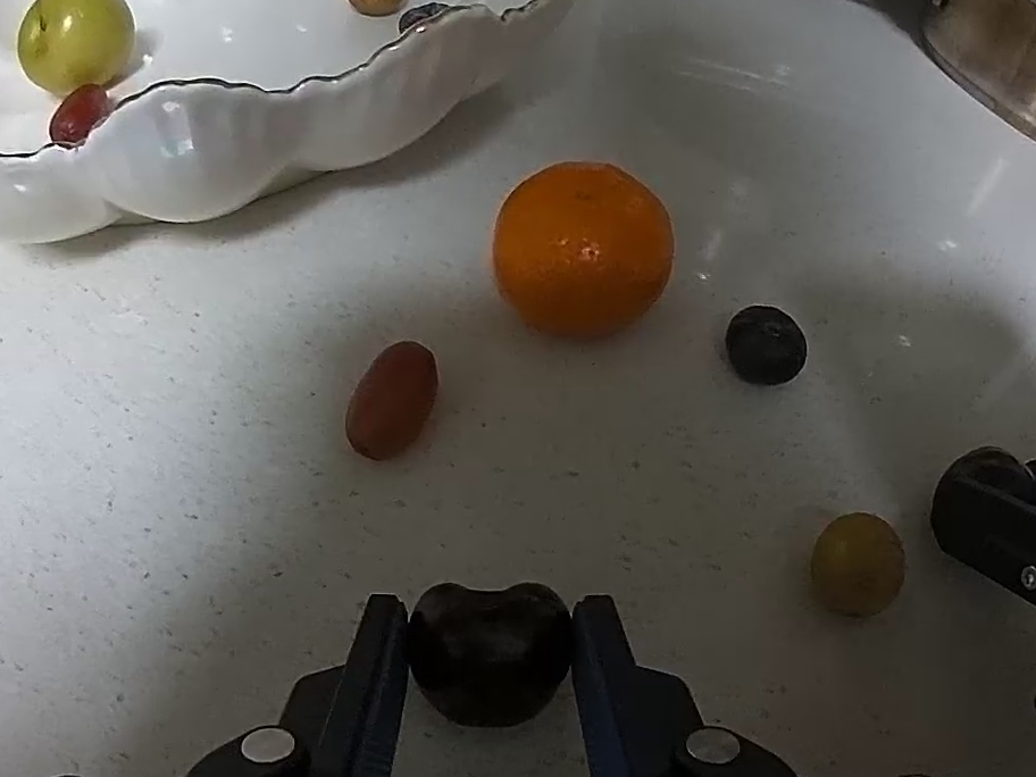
A caption banner slides in from one edge of the photo. From which edge, bottom or top, must it come to cover the small black fruit at pixel [767, 345] before the green fruit at pixel [74, 36]? Answer in JSON. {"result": "bottom"}
Which side of the green fruit at pixel [74, 36] do I nudge, left or right, so it ends up farther from the middle of the image? Answer in JSON. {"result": "right"}
Which of the yellow-green fruit at pixel [858, 561] or the green fruit at pixel [74, 36] would come nearer the other if slid rightward in the camera's view? Answer in JSON. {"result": "the green fruit"}
Judging sizes from this photo as if everything were the same distance away, would you overestimate or underestimate the size of the green fruit at pixel [74, 36] relative to the yellow-green fruit at pixel [858, 561]? Answer in JSON. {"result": "underestimate"}
Suppose the yellow-green fruit at pixel [858, 561] and the reddish oval fruit at pixel [392, 400] swapped spots. In the image, which side of the yellow-green fruit at pixel [858, 561] would the reddish oval fruit at pixel [392, 400] then be on: right or left? Answer in JSON. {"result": "right"}
Would nudging the camera leftward bring the small black fruit at pixel [767, 345] closer to the middle of the view? Answer in JSON. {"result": "no"}
